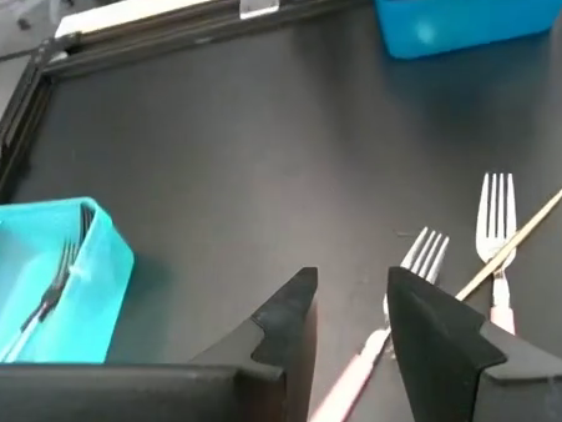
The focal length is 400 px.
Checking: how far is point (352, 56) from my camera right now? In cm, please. 43.9 centimetres
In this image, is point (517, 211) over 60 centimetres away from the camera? no
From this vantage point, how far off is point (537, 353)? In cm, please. 5.9 centimetres
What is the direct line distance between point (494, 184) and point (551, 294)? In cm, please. 9.5 centimetres
